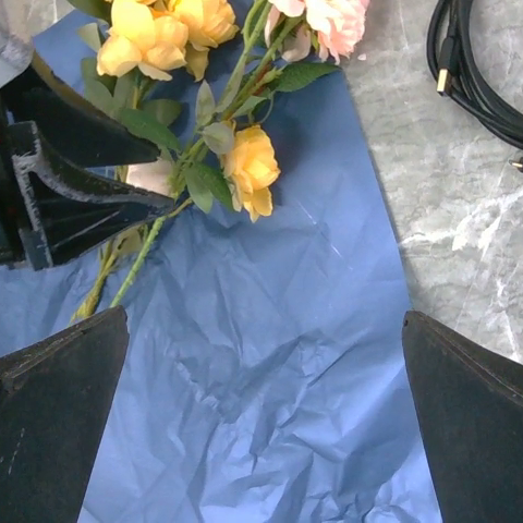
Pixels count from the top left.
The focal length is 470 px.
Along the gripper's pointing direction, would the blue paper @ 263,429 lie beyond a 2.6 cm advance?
Yes

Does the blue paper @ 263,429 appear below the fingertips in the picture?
Yes

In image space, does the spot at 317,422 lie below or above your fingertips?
Below

